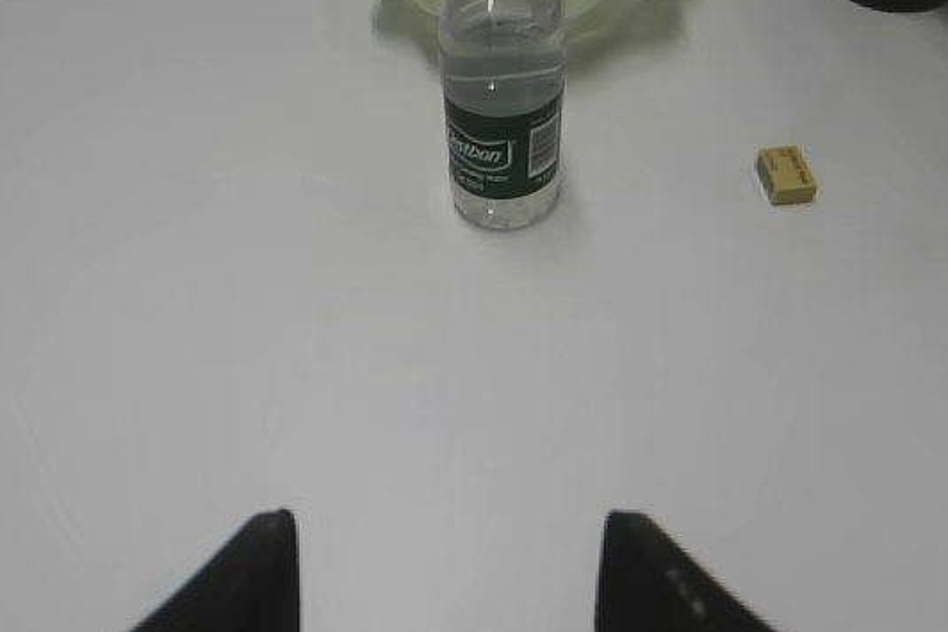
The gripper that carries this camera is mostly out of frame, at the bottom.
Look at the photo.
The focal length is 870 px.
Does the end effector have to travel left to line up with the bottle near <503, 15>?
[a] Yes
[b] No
b
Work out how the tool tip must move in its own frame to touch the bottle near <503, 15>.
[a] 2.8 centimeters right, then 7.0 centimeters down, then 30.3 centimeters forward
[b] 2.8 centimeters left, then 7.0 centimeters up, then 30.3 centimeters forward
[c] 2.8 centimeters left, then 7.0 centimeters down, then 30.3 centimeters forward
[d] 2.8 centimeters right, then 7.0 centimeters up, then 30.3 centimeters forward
d
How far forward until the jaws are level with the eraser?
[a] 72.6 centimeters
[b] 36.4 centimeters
b
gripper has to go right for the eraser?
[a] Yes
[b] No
a
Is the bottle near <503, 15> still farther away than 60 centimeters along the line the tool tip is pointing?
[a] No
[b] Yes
a
